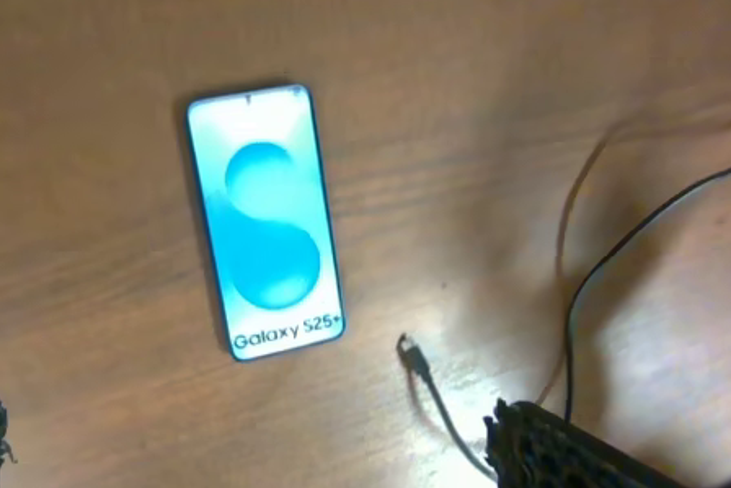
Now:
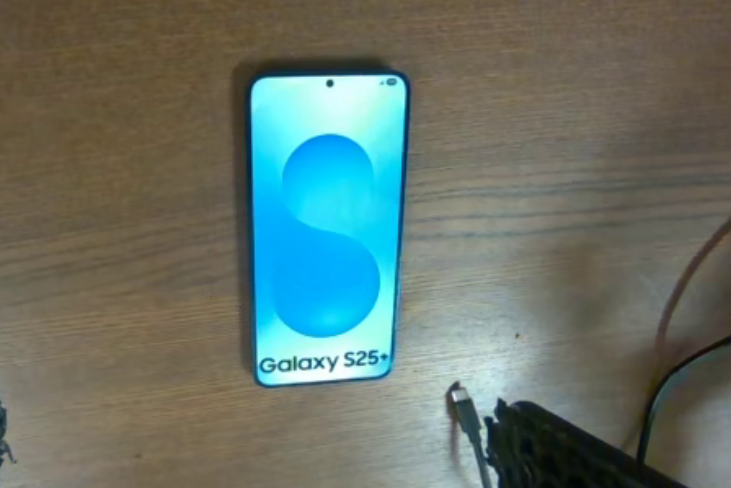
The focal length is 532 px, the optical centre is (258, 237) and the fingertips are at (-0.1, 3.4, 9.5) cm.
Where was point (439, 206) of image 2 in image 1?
[355, 187]
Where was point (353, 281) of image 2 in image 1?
[297, 258]
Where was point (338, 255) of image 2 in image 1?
[281, 238]
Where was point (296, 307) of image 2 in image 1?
[255, 287]
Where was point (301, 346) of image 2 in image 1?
[265, 320]
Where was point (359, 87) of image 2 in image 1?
[272, 100]
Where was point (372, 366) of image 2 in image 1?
[328, 328]
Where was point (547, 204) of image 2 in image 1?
[440, 174]
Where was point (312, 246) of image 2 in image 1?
[258, 234]
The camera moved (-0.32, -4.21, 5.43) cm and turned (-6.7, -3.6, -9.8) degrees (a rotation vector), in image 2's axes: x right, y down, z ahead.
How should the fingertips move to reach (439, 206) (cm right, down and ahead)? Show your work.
In image 1: (355, 187)
Lens distortion: small
Corrected for the turn = (355, 187) rotated by (6.7, 3.6, 9.8) degrees = (405, 143)
Shift in y = 143 − 206 = -63 px
Pixels from centre = 143 − 237 = -94 px
Depth = (focal length × move down − pixels from centre × move ahead) / shift = (532 × (-4.21) − (-94) × 5.43) / (-63) = (-2239.72 − (-510.42)) / (-63) = -1729.3 / (-63) = 27.4 cm
Right of the camera = (x − centre x) × depth / focal length = (439 − 258) × 27.4 / 532 = 9.3 cm
Down from the camera = (y − centre y) × depth / focal length = (206 − 237) × 27.4 / 532 = -1.6 cm
From the fingertips = (right, down, depth) − fingertips = (9.3, -1.6, 27.4) − (-0.1, 3.4, 9.5) = (9.4, -5.0, 17.9) cm
Between the fingers? no
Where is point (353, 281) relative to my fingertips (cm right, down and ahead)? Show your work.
In image 1: (297, 258)
Lens distortion: small
Corrected for the turn = (297, 258) rotated by (6.7, 3.6, 9.8) degrees = (332, 205)
Shift in y = 205 − 281 = -76 px
Pixels from centre = 205 − 237 = -32 px
Depth = (focal length × move down − pixels from centre × move ahead) / shift = (532 × (-4.21) − (-32) × 5.43) / (-76) = (-2239.72 − (-173.76)) / (-76) = -2065.96 / (-76) = 27.2 cm
Right of the camera = (x − centre x) × depth / focal length = (353 − 258) × 27.2 / 532 = 4.9 cm
Down from the camera = (y − centre y) × depth / focal length = (281 − 237) × 27.2 / 532 = 2.2 cm
From the fingertips = (right, down, depth) − fingertips = (4.9, 2.2, 27.2) − (-0.1, 3.4, 9.5) = (5.0, -1.2, 17.7) cm
Between the fingers? no
